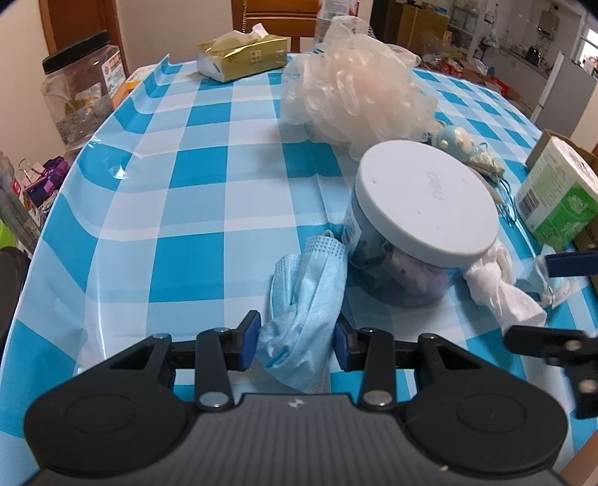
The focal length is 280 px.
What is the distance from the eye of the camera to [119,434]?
4.0 centimetres

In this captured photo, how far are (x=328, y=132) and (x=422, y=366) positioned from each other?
20.4cm

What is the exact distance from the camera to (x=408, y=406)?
54 mm

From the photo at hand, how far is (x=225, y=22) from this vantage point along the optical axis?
1367mm

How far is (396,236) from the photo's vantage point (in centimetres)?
13.5

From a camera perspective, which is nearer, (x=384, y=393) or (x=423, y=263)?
(x=384, y=393)

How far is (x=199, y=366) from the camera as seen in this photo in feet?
0.24

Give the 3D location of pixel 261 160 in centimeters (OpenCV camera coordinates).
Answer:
(-3.4, -8.9, 26.1)

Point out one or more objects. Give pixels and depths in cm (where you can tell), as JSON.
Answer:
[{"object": "pale pink bath pouf", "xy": [359, 94], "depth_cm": 20.4}, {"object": "black lid", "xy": [76, 52]}, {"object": "white lid", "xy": [426, 209], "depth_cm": 14.1}, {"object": "gold tissue pack", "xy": [243, 56], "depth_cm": 35.6}, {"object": "crumpled light-blue face mask", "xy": [305, 299], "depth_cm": 13.6}]

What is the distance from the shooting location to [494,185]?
274 mm

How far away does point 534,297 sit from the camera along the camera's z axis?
0.18 meters

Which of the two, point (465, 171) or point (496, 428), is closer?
point (496, 428)

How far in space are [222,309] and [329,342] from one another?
79 millimetres

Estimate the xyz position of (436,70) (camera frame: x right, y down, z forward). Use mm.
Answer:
(1770, -2286, 2633)

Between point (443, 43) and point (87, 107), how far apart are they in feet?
13.66

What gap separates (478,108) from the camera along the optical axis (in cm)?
43.2

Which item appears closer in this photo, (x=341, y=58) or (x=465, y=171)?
(x=465, y=171)

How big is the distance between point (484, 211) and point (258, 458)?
6.93 inches
